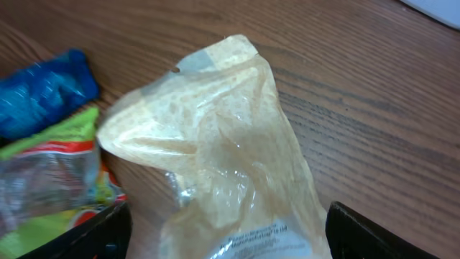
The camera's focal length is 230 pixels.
Q1. To keep clear of the blue packet at pixel (x=45, y=91), should the operator jog the gripper to the left or right, as seen in the camera image?
A1. right

Q2. Swinging the camera left or right would put the blue packet at pixel (x=45, y=91) closer to the centre of view. Which is it?
A2. left

